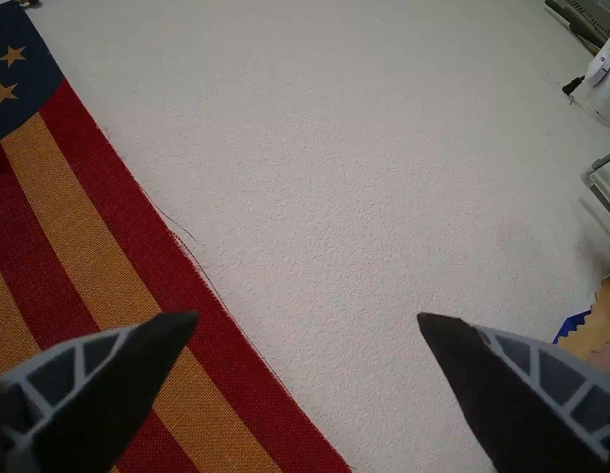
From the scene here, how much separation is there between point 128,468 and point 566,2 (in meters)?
2.55

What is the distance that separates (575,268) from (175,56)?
2.352 feet

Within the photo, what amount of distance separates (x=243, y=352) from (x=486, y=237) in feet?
1.29

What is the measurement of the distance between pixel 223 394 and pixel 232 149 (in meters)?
0.27

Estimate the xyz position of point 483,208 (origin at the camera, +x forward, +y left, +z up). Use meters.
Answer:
(0.533, -0.279, 0.042)

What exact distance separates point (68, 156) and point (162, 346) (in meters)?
0.34

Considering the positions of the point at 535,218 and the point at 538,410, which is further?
the point at 535,218

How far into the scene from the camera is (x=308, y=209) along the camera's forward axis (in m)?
0.42

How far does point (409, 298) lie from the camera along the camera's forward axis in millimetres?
411

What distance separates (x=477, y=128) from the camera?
0.64 m

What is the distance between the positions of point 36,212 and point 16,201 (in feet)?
0.08

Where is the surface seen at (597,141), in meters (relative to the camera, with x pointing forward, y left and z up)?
(0.855, -0.811, 0.258)

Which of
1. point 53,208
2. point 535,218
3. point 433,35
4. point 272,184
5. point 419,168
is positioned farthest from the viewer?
point 433,35

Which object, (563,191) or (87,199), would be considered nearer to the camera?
(87,199)

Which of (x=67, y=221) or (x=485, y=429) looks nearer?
(x=485, y=429)

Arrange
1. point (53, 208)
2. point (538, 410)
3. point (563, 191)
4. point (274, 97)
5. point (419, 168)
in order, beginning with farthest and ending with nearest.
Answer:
point (563, 191)
point (419, 168)
point (274, 97)
point (53, 208)
point (538, 410)

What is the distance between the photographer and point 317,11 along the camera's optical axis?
635 mm

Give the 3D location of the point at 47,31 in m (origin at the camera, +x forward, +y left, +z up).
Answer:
(0.404, 0.348, 0.274)

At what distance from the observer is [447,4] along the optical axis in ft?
2.94

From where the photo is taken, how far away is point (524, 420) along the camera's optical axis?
65mm

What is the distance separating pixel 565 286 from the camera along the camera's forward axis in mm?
523

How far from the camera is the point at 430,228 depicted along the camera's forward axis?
47.5 cm

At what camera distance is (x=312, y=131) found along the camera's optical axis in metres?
0.48
